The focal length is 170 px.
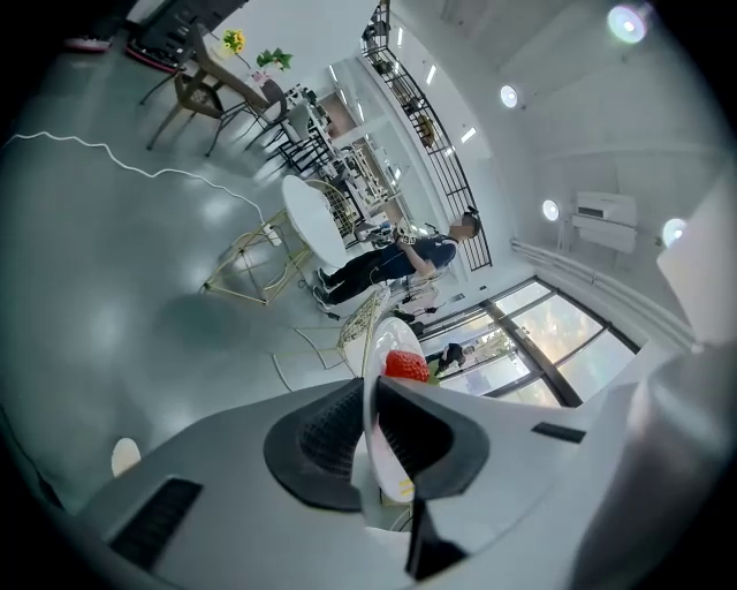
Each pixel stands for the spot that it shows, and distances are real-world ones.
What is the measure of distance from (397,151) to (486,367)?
5.988 metres

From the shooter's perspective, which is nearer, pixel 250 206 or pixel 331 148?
pixel 250 206

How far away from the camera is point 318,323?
158.8 cm

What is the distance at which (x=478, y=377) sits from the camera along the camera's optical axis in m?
2.909

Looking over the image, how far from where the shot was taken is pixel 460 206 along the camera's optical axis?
4.504 metres

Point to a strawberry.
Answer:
(407, 364)

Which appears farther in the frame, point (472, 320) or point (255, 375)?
point (472, 320)

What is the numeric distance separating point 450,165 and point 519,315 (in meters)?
4.433

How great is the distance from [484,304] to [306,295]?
15.471 feet

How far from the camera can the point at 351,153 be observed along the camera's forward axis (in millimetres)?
4161

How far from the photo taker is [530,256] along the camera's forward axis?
13.592 feet

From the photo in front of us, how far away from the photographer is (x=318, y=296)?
66.78 inches

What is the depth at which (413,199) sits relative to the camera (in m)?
5.102

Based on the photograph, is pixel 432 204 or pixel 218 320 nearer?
pixel 218 320

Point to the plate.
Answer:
(389, 340)

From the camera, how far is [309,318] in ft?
4.860

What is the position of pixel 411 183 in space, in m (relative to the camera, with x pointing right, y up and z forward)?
(1.240, 3.391, 4.752)

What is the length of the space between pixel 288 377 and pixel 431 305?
4134 mm

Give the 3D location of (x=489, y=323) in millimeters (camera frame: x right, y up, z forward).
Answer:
(2868, -707, 3705)
